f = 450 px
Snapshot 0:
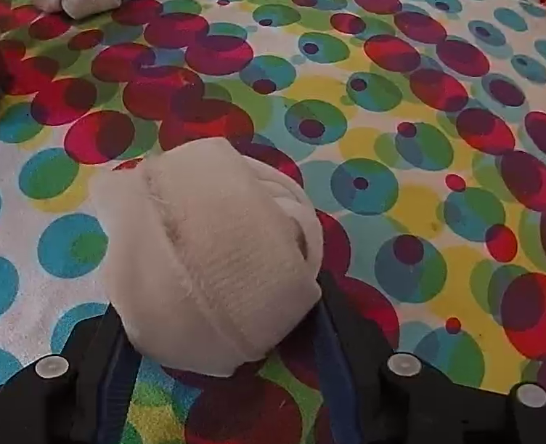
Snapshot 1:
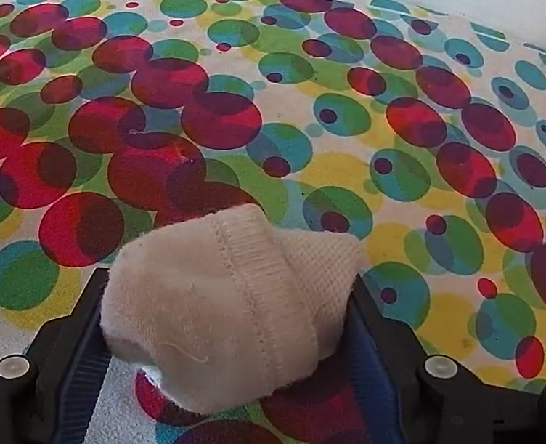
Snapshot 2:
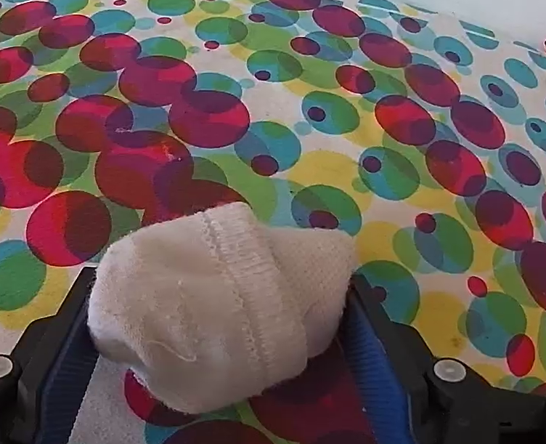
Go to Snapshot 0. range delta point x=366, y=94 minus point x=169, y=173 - 82 millimeters
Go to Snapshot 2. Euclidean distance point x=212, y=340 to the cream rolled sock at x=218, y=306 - 7 millimeters
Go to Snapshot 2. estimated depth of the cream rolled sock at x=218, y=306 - 89 millimeters
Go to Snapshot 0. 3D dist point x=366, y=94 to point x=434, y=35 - 68 millimeters
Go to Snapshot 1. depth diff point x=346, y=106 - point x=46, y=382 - 105 millimeters
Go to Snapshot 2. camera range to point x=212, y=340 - 88 millimeters
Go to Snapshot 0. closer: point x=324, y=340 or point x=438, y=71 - point x=324, y=340
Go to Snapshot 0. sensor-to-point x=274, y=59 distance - 185 millimeters
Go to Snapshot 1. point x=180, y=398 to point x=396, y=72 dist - 166 millimeters
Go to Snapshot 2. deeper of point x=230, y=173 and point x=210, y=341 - point x=230, y=173
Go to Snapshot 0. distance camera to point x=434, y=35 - 205 millimeters
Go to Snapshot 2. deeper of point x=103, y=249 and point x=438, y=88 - point x=438, y=88
